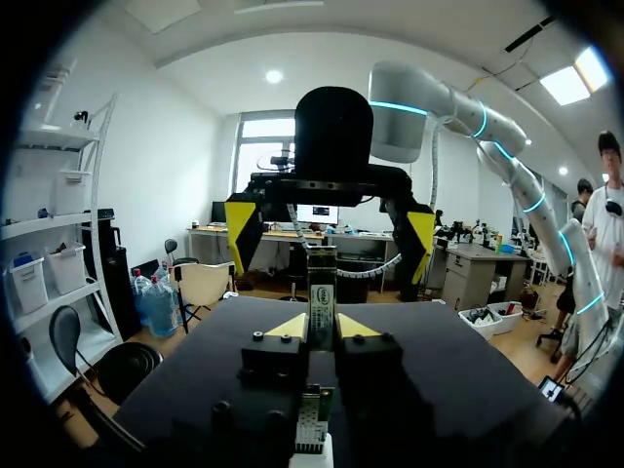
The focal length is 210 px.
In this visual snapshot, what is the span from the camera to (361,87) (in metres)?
1.950

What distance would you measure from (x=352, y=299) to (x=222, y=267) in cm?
153.8

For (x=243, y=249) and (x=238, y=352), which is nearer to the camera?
(x=243, y=249)

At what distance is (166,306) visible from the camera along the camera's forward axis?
119.9 centimetres

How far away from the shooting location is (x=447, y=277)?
69.40 inches

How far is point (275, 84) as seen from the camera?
6.377 ft

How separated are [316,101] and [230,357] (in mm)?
404

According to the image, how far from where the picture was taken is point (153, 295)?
3.732 feet

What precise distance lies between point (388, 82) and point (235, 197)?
27.6 centimetres

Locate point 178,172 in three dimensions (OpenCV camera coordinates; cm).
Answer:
(-179.9, -83.7, 203.4)

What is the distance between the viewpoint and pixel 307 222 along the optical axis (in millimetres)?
2718

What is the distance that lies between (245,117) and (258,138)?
1.599 feet

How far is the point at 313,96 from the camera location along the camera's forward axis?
0.138 m

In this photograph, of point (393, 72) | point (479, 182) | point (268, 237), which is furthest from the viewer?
point (479, 182)

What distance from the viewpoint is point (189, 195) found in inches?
91.79

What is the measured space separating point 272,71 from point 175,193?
6.050 ft

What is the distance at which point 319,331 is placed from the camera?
0.333 ft

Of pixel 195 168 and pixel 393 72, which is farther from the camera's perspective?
pixel 195 168

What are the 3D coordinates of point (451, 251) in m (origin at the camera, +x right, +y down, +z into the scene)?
(1.266, 0.123, 1.703)

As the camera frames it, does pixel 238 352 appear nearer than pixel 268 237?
Yes

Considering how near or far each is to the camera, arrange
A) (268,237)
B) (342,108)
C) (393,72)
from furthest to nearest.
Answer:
(268,237) → (393,72) → (342,108)

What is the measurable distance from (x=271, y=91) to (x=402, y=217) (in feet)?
9.286

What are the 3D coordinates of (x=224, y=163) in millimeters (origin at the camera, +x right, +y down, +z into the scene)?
(-1572, -1221, 2913)
